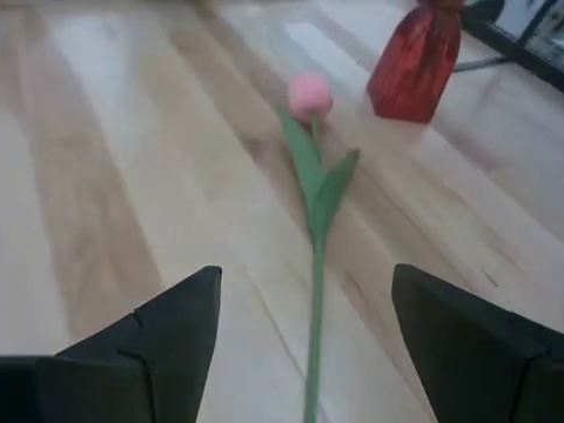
To put the red vase at the image centre by sliding the object itself, should it move left or right? Left
Which direction, left or right, would a camera pan that heads toward the red vase? Right
